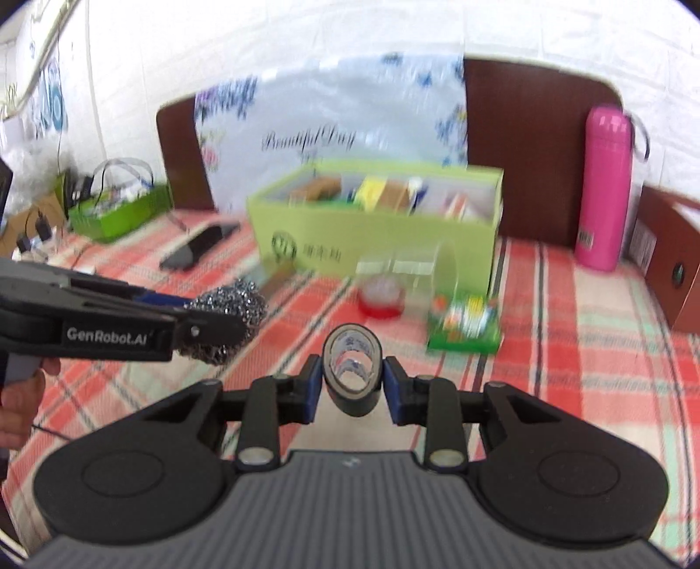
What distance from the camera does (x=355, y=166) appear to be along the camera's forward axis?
44.2cm

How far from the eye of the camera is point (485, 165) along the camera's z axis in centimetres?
37.5

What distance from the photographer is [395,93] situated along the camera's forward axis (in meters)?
0.371

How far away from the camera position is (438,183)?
0.399 metres

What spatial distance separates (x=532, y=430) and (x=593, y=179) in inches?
14.11

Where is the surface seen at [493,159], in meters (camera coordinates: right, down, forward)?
(0.181, -0.161, 0.367)

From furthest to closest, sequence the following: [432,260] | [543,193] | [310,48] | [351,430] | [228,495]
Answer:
[310,48] > [543,193] > [432,260] > [351,430] > [228,495]

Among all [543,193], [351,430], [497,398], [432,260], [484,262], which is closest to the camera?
[497,398]

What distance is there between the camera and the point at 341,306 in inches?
12.75

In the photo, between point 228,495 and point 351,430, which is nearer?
point 228,495

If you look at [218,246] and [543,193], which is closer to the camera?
[543,193]

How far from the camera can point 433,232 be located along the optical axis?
277 mm

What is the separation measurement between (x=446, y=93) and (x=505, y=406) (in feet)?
1.285

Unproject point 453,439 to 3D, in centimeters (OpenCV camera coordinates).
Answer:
(2.2, 3.4, 6.3)

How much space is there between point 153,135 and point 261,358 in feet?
2.208

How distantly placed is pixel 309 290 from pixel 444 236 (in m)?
0.154

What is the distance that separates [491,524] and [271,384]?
0.228 feet

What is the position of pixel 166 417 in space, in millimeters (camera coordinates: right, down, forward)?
(-47, 34, 68)

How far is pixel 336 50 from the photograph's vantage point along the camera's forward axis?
38.2cm

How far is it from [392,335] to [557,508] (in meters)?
0.251

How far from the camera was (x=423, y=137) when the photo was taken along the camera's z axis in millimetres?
390

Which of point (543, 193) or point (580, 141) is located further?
point (543, 193)

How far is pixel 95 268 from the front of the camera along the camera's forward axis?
0.454m
